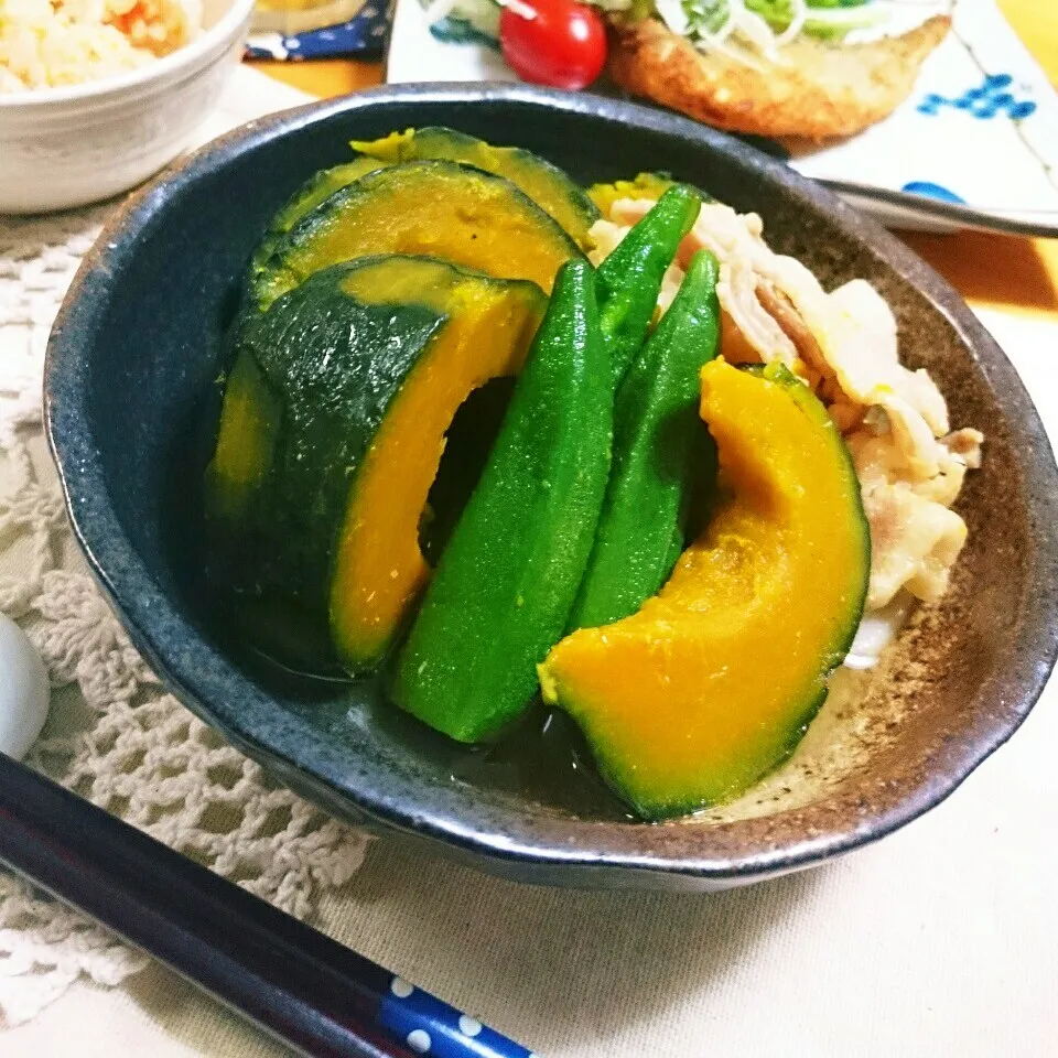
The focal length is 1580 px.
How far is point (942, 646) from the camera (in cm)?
24.5
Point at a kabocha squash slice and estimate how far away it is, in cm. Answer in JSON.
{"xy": [729, 612], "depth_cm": 22.2}
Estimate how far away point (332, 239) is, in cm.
24.3
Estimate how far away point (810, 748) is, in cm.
23.2
